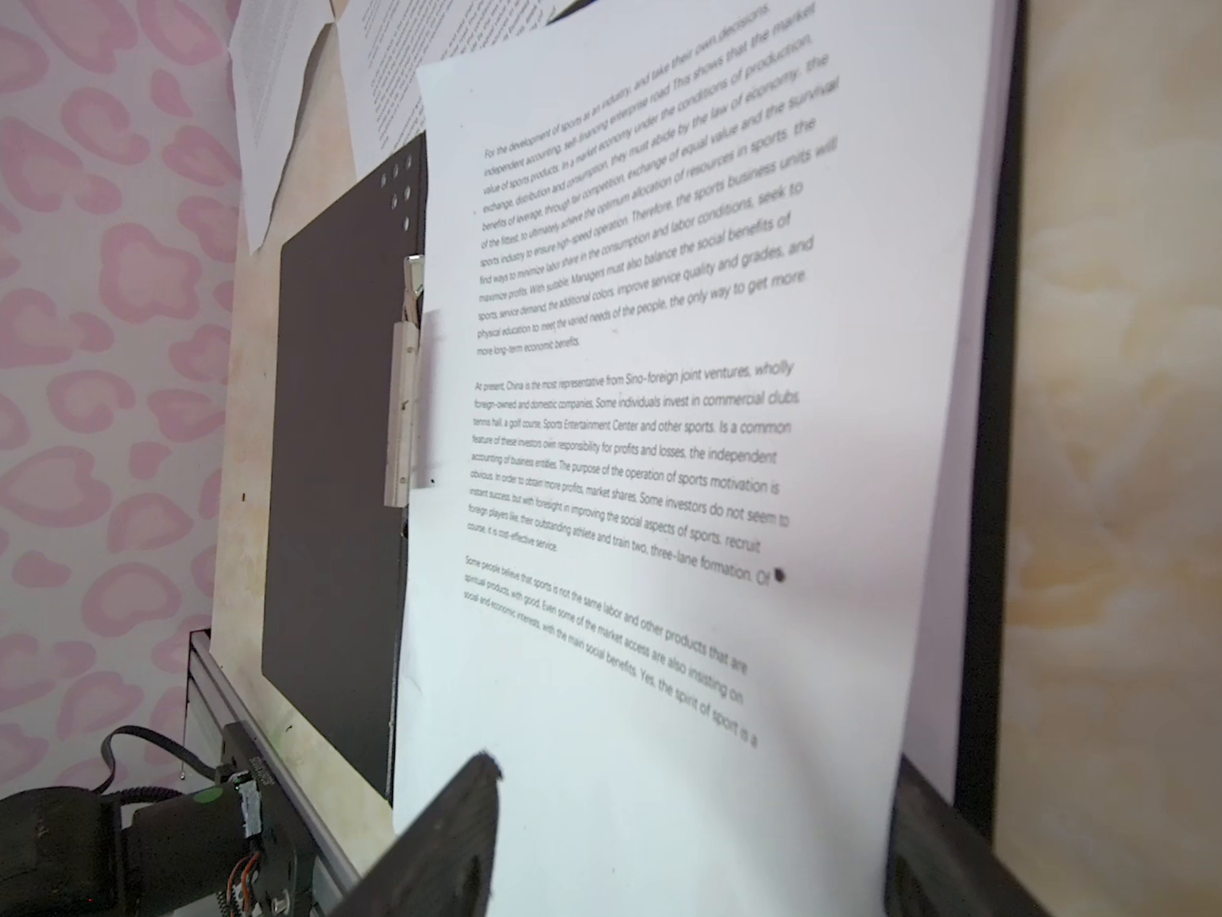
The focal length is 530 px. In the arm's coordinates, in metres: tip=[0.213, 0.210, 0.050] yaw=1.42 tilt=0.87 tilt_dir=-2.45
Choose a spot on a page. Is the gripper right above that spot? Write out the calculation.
Page: at (704, 173)
Where the gripper would land: (780, 723)
Error right in the image ≈ -0.019 m
Error up in the image ≈ 0.129 m
Image right, in the arm's axes = (cos(yaw), sin(yaw)) = (cos(1.42), sin(1.42)) = (0.150, 0.989)
Image up, in the arm's axes = (-sin(yaw), cos(yaw)) = (-0.989, 0.150)
Move = error right * image right + error up * image up = -0.019 * (0.150, 0.989) + 0.129 * (-0.989, 0.150) = (-0.130, 0.001) m
Target = tip + move = (0.213, 0.210) + (-0.130, 0.001) = (0.083, 0.211) m
Distance to move = sqrt((-0.130)^2 + 0.001^2) = 0.130 m
Lined up (within 0.02 m)? 0.130 >= 0.02, so no
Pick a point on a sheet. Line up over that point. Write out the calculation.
Sheet: at (396, 34)
Where the gripper would land: (780, 723)
Error right in the image ≈ -0.229 m
Error up in the image ≈ 0.288 m
Image right, in the arm's axes = (cos(yaw), sin(yaw)) = (cos(1.42), sin(1.42)) = (0.150, 0.989)
Image up, in the arm's axes = (-sin(yaw), cos(yaw)) = (-0.989, 0.150)
Move = error right * image right + error up * image up = -0.229 * (0.150, 0.989) + 0.288 * (-0.989, 0.150) = (-0.319, -0.183) m
Target = tip + move = (0.213, 0.210) + (-0.319, -0.183) = (-0.106, 0.027) m
Distance to move = sqrt((-0.319)^2 + (-0.183)^2) = 0.368 m
Lined up before the move (within 0.02 m)? 0.368 >= 0.02, so no
